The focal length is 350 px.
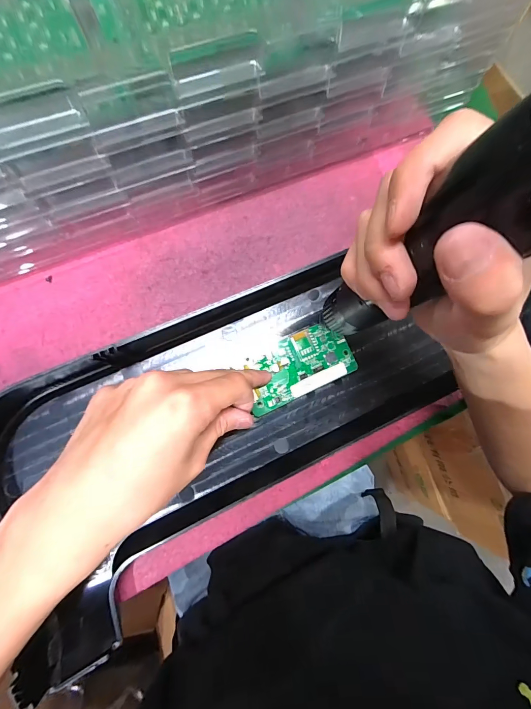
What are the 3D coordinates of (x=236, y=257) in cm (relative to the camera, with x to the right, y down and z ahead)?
(-2.3, -8.0, 30.0)

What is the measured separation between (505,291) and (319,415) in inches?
7.66

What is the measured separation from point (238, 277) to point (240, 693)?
1.114 ft

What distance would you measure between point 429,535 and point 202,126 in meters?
0.388

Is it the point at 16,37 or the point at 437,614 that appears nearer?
the point at 16,37

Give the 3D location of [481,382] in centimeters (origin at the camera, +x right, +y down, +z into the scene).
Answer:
(13.4, 1.8, 20.5)

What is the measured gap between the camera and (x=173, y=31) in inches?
8.52

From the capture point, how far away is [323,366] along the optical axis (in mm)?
283

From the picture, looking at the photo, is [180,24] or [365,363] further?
[365,363]

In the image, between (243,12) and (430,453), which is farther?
(430,453)

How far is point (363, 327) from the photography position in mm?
289

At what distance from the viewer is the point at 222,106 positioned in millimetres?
225

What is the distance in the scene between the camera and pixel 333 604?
313 millimetres

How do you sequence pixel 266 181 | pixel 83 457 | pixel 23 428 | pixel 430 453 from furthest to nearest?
pixel 430 453, pixel 266 181, pixel 23 428, pixel 83 457

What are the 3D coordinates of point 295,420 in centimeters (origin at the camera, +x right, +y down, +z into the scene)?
(2.7, 5.6, 28.6)

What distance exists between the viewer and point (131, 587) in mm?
256

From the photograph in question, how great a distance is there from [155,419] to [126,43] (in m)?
0.212

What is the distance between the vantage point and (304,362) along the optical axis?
0.282m

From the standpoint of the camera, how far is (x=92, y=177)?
23.4 centimetres

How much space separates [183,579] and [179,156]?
1.605ft

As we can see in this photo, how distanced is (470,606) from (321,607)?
0.131 m

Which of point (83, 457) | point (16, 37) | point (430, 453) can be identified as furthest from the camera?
point (430, 453)

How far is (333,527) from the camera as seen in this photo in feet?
1.459
